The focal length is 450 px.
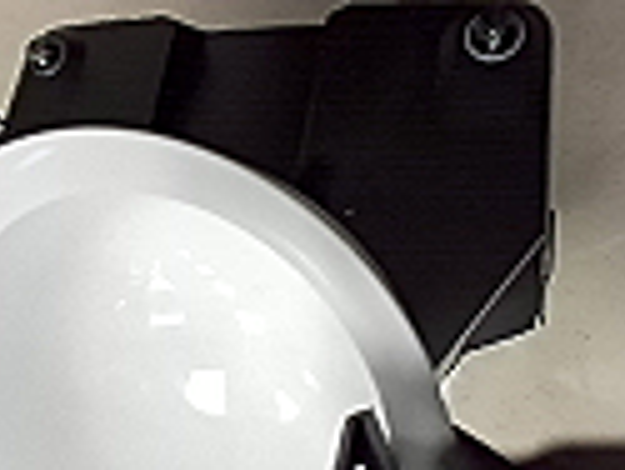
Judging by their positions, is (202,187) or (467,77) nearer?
(202,187)

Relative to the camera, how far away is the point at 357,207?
1.370 feet

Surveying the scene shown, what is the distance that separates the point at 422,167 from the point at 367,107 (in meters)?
0.085

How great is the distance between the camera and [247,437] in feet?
0.548

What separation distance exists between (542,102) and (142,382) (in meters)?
0.395

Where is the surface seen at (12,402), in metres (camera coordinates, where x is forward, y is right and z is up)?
(0.169, -0.110, -0.061)

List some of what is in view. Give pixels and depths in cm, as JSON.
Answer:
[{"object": "white bowl", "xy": [137, 352], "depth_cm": 17.1}]

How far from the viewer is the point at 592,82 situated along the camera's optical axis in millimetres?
652

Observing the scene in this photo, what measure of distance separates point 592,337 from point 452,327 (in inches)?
14.98

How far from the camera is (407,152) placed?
420 mm

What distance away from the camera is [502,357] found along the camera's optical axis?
647 millimetres

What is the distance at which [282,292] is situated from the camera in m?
0.160

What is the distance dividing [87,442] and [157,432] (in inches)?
1.05

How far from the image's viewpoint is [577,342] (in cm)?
62.1

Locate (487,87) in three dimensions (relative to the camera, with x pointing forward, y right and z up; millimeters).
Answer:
(415, 163, 138)

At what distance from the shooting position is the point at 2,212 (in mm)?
161

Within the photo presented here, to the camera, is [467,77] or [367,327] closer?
[367,327]

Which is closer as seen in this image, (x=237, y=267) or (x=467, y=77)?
(x=237, y=267)
